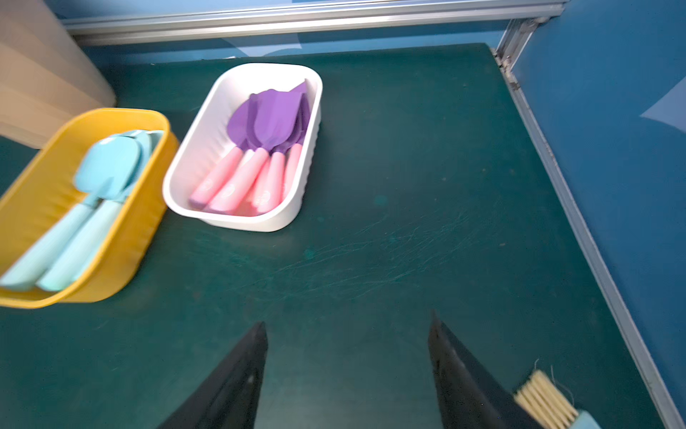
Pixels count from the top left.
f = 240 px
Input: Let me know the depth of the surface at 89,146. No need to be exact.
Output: 365 mm.
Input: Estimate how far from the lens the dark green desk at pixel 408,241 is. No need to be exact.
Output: 312 mm.
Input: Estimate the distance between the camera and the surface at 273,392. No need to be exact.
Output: 247 mm.
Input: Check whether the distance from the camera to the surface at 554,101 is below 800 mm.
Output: Yes.
